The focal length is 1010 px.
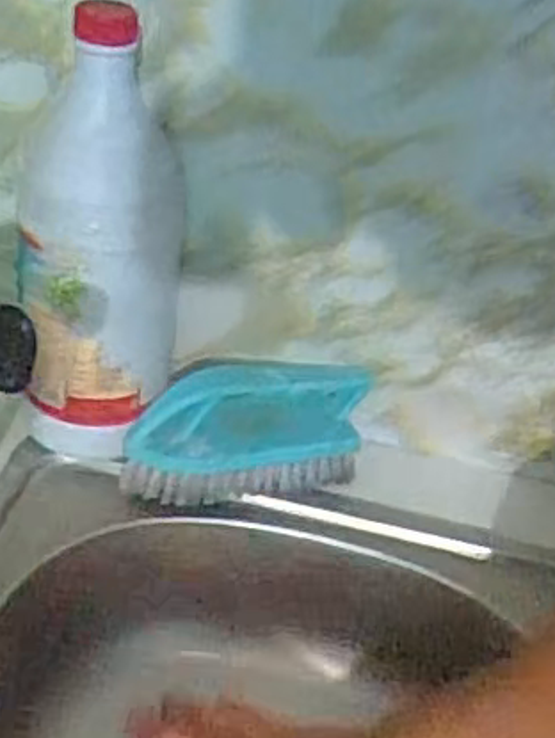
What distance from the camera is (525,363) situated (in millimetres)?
594

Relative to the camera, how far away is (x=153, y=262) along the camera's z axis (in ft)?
1.71

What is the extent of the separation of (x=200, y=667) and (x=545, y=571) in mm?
210

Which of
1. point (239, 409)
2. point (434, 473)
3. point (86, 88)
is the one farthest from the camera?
point (434, 473)

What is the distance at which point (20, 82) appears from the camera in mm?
570

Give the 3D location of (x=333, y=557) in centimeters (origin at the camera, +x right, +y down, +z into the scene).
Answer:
(3.2, 10.9, 58.2)

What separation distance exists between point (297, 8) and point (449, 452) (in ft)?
0.93

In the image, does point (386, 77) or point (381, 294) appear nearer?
point (386, 77)

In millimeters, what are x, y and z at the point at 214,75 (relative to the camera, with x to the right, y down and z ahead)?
(-33, -151, 533)

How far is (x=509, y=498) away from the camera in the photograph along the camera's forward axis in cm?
63.9

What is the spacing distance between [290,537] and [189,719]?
0.12 m

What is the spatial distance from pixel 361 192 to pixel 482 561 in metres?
0.22

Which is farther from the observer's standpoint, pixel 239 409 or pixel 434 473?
pixel 434 473

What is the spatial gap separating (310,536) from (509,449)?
0.14 meters

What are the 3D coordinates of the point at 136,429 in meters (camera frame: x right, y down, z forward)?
(-0.079, 0.034, 0.564)

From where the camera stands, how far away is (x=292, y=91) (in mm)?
522

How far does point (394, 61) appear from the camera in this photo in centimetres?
50.3

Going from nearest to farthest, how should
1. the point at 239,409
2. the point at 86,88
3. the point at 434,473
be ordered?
the point at 86,88
the point at 239,409
the point at 434,473

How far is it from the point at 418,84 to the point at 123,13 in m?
0.15

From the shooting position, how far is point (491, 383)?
0.61 m

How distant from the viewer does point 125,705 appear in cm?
58.7

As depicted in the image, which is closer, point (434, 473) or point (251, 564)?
point (251, 564)

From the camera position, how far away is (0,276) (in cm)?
63.8
